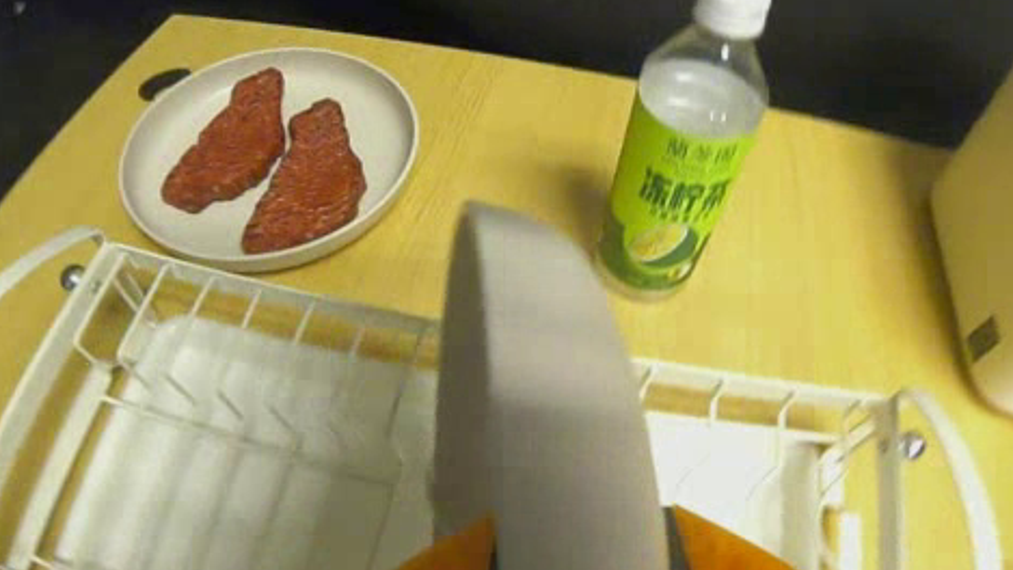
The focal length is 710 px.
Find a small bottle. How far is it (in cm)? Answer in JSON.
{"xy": [703, 102], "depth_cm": 29.9}
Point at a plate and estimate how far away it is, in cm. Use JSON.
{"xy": [327, 74], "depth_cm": 46.9}
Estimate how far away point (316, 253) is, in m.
0.369
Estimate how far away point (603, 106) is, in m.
0.518
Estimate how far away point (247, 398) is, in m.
0.307
